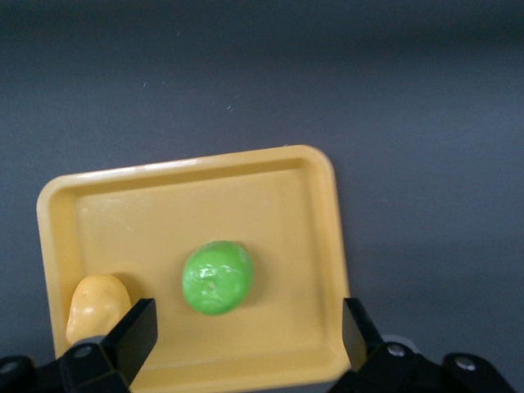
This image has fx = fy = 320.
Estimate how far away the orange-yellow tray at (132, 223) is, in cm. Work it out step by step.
Actual size ≈ 32.1 cm
Edge pixels: (48, 296), (344, 259)
Size in pixels = √((344 - 48)² + (296 - 259)²) = 298 px
Distance = focal length · actual size / size in pixels = 320 · 32.1 / 298 = 34.5 cm
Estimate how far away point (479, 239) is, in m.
0.38
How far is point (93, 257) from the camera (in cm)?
37.2
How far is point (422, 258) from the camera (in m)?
0.38
